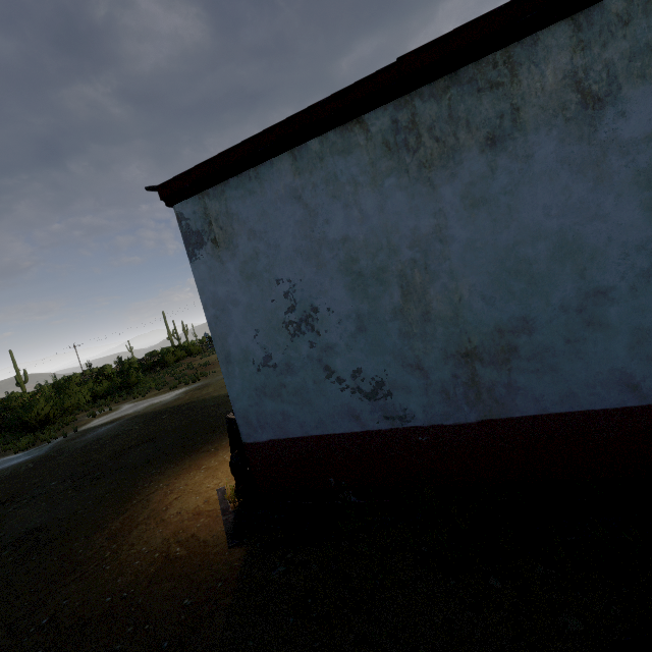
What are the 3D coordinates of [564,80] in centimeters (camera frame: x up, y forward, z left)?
(194, 258, -189)

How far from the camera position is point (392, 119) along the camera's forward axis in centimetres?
305

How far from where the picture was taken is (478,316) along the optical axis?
10.1 feet

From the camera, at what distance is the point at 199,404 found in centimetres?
1316

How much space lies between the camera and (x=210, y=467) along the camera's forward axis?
20.0ft

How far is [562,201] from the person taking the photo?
8.91 ft

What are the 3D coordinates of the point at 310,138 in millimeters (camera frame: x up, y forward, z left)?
(1905, 3305, 160)

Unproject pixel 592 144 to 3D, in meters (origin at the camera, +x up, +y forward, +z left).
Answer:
(1.44, 2.59, -2.11)

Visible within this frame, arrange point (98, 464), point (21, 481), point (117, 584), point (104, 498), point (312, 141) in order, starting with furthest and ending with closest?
1. point (21, 481)
2. point (98, 464)
3. point (104, 498)
4. point (117, 584)
5. point (312, 141)

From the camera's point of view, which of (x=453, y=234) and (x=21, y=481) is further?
(x=21, y=481)

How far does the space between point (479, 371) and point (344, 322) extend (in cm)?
142

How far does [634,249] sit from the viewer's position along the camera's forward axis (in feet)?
8.55

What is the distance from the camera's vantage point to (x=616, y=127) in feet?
8.27

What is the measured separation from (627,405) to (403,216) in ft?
8.39

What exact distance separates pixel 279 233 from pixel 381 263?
120 centimetres

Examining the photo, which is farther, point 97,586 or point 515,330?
point 97,586

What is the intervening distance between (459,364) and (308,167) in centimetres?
254

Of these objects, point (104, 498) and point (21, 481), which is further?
point (21, 481)

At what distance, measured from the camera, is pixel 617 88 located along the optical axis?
2.48 m

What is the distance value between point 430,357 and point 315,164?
2.31m

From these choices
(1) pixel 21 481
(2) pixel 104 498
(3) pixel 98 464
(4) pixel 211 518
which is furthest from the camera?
(1) pixel 21 481

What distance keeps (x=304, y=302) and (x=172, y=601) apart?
127 inches

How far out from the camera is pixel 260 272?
3814mm
